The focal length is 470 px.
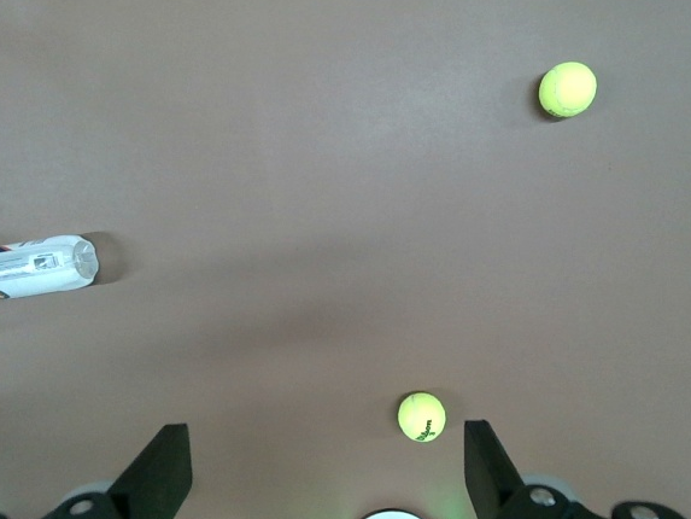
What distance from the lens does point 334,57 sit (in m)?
0.611

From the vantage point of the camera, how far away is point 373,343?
27.14 inches

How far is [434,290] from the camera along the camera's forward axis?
26.33 inches

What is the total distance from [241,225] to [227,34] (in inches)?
9.88

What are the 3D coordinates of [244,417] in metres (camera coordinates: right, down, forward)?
(-0.156, 0.243, 0.723)

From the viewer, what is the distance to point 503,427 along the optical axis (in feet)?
2.321

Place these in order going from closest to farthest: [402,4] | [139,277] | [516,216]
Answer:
1. [402,4]
2. [516,216]
3. [139,277]

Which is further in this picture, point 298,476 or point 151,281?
point 298,476

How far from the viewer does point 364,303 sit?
677mm

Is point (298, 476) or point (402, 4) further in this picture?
point (298, 476)

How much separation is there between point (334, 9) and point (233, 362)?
0.513 metres

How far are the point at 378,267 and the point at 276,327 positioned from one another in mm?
174

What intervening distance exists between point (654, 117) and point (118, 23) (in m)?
0.719

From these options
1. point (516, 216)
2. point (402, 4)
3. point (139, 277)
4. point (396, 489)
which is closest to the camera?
point (402, 4)

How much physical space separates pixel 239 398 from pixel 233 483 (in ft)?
0.489

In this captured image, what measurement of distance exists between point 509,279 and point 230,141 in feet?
1.424

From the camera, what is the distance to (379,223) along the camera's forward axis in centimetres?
65.3

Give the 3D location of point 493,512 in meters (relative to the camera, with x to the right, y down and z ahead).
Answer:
(0.038, 0.064, 0.117)

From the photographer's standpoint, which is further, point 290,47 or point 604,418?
point 604,418

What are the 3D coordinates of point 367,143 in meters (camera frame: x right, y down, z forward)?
(0.030, -0.157, 0.632)

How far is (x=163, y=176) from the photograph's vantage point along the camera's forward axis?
65.3cm

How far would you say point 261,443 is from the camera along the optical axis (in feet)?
2.397

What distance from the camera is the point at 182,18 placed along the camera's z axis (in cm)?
60.8
